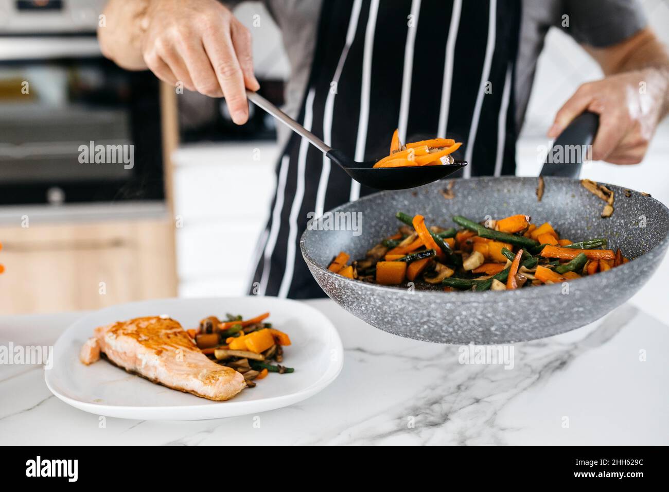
<question>What width must the gripper clear to close on the salmon fillet? Tell me briefly.</question>
<answer>Approximately 5.4 cm.</answer>
<question>What width must the gripper clear to close on the green bean @ x=494, y=233? Tell me briefly.</question>
<answer>Approximately 0.9 cm.</answer>
<question>How long do you think the salmon fillet is? Answer in a sentence.</question>
<answer>That's around 13.9 cm.</answer>
<question>What's the camera's distance to the salmon fillet? Answer in a sentence.</question>
<answer>I'd estimate 79.7 cm.</answer>
